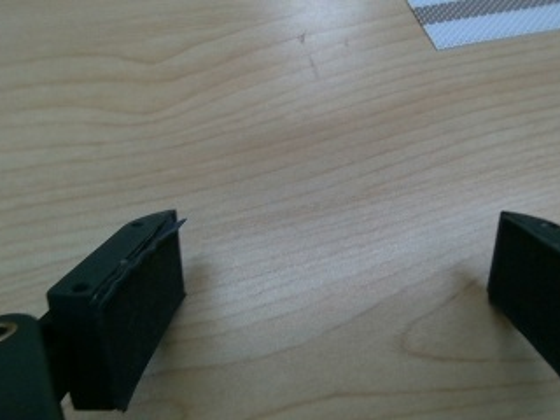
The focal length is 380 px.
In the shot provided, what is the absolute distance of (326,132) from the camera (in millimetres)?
125

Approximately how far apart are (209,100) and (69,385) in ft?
0.319

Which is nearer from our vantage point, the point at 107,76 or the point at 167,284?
the point at 167,284

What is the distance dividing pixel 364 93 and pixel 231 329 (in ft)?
0.295

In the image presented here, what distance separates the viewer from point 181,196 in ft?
0.384

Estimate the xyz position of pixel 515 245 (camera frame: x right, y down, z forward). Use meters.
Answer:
(0.050, 0.008, 0.078)

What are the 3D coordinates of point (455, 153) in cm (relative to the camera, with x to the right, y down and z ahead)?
(5.7, -1.8, 11.9)

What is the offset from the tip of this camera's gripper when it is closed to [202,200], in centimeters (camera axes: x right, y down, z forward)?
(-4.0, -1.0, 0.3)

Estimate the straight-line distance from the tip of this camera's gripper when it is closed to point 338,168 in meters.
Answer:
0.021

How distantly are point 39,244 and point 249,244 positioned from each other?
0.060 m

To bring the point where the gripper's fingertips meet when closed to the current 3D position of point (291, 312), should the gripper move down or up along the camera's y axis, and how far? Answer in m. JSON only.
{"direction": "down", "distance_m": 0.019}

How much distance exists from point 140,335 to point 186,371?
27mm

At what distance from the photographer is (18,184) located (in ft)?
0.400

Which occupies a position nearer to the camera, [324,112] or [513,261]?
[513,261]

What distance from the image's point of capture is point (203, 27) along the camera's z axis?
0.152m

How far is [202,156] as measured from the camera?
0.405 ft

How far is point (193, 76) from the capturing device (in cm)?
14.0

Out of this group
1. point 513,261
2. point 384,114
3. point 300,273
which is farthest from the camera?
point 384,114

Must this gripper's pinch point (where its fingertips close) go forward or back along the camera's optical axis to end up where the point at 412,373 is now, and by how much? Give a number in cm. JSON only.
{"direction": "back", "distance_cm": 2.2}

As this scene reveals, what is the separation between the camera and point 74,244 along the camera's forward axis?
0.367ft

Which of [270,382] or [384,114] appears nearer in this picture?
[270,382]

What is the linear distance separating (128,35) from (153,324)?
4.82 inches

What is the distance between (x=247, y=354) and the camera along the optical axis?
9.5cm

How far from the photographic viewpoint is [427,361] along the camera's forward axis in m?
0.092

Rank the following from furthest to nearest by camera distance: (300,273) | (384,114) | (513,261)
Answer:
(384,114)
(300,273)
(513,261)

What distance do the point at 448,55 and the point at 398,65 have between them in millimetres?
21

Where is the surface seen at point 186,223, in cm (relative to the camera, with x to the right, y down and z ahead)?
(-2.7, 0.4, 11.3)
